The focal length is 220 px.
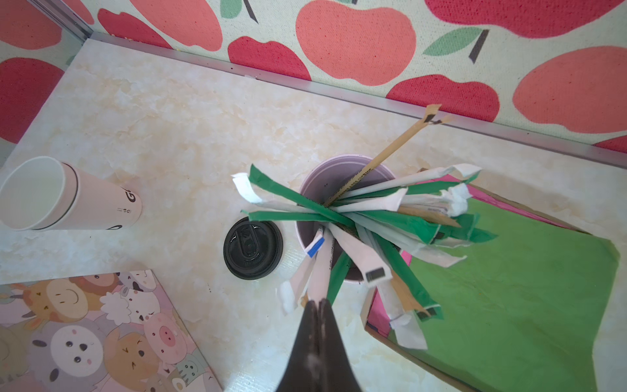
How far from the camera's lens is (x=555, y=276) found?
25.5cm

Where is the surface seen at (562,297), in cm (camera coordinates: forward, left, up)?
(24.6, -27.8, -11.5)

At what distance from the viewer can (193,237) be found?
36.5 cm

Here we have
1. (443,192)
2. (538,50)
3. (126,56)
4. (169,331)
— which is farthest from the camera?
(126,56)

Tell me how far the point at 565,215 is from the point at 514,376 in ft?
0.753

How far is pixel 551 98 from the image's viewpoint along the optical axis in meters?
0.302

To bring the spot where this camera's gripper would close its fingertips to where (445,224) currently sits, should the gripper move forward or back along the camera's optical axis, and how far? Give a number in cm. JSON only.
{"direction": "forward", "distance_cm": 3.4}

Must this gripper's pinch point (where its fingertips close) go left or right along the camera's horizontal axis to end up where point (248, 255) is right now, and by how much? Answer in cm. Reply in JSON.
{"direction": "left", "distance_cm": 9.9}

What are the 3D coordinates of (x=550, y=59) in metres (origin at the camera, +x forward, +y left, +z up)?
(0.261, -0.281, 0.143)

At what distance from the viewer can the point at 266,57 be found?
402mm

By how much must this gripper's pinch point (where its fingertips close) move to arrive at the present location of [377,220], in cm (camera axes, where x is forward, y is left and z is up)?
(5.3, -4.2, 3.1)

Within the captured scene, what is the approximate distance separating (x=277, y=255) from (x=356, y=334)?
152 mm

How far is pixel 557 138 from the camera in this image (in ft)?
1.144

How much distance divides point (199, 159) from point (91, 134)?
0.242 meters

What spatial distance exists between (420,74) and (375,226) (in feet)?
0.931

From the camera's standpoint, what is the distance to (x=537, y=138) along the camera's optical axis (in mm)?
350

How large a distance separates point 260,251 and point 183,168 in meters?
0.214

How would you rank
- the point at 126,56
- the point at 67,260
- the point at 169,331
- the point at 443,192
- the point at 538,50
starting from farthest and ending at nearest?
1. the point at 126,56
2. the point at 67,260
3. the point at 169,331
4. the point at 538,50
5. the point at 443,192

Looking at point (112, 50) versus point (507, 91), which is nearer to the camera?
point (507, 91)

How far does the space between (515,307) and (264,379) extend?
328 mm

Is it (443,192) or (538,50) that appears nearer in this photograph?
(443,192)

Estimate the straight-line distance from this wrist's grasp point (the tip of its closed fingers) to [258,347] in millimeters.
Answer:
286

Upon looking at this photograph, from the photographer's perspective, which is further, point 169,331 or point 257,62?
point 257,62

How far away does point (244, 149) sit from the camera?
39.6 cm

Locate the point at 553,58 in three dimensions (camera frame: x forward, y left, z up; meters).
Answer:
(0.259, -0.283, 0.143)

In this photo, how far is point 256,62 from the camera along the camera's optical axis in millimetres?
426

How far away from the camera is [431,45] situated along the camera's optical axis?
0.291 metres
